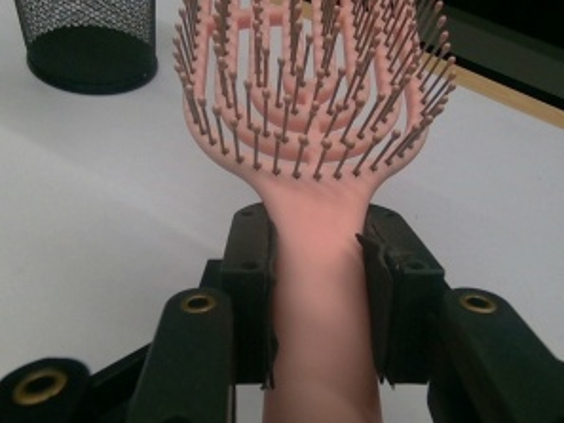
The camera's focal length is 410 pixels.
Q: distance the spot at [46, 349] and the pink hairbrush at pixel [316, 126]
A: About 13.1 centimetres
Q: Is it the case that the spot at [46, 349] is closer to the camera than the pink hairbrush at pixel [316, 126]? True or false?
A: False
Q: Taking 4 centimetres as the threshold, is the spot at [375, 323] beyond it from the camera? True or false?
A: True
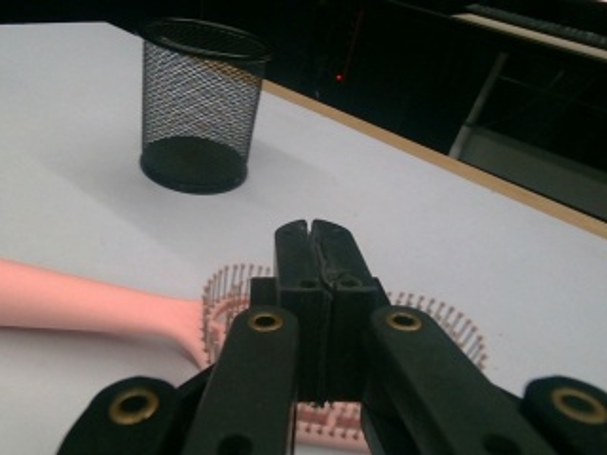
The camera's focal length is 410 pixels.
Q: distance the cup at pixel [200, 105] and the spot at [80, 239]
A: About 10.8 centimetres
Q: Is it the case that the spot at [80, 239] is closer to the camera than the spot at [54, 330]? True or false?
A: False
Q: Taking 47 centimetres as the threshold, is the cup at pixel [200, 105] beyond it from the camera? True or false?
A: False
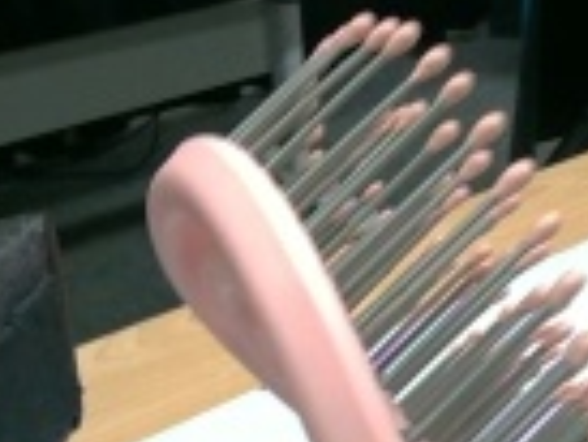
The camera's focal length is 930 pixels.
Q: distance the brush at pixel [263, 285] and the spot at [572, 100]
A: About 150.3 centimetres
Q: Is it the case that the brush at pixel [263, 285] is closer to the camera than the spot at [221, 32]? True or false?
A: True
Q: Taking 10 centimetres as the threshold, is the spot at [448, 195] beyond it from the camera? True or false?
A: False
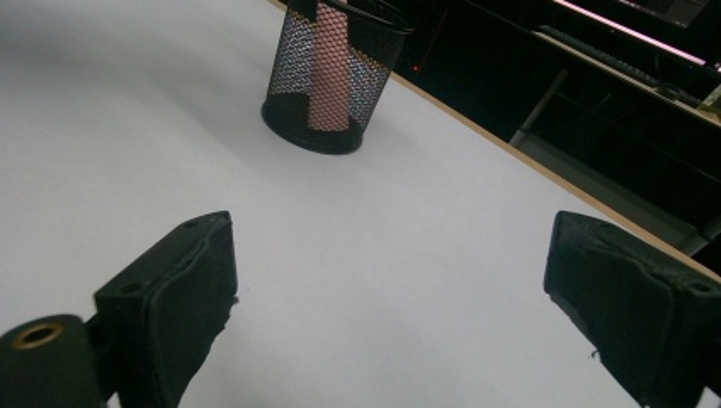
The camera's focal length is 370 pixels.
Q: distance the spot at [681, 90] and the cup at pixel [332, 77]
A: About 140.9 centimetres
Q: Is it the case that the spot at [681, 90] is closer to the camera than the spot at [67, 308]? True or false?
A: False
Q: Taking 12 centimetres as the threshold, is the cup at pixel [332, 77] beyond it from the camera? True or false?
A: True
